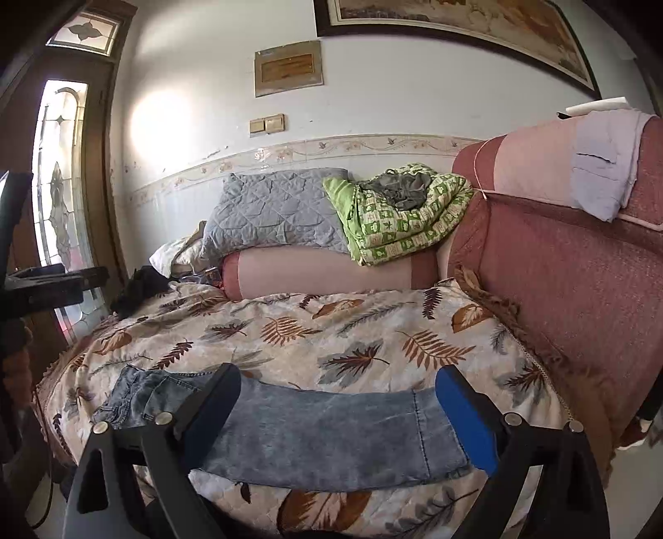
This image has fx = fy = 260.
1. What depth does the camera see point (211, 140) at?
~979 mm
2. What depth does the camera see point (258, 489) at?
~259 mm
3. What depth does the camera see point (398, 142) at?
~946 mm
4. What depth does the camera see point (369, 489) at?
~245 mm
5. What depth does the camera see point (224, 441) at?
~311 mm
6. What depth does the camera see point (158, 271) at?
~913 mm
